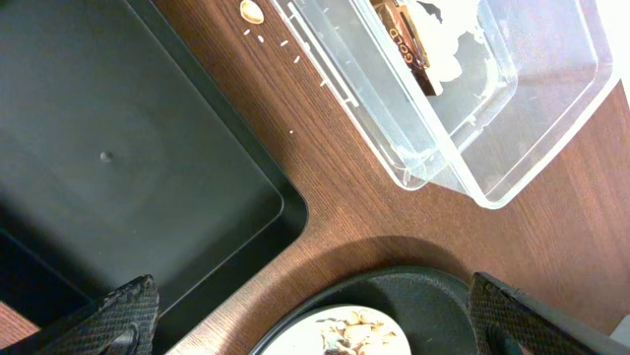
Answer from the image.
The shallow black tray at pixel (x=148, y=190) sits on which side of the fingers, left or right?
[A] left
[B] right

A

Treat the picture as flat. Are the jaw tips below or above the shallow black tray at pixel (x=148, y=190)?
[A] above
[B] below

B

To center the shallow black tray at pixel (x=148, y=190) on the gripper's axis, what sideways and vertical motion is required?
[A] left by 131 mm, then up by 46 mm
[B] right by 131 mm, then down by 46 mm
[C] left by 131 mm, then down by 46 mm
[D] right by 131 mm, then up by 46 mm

C

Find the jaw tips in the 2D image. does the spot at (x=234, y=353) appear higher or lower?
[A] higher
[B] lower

B

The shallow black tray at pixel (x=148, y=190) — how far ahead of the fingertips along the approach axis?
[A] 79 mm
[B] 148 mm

B

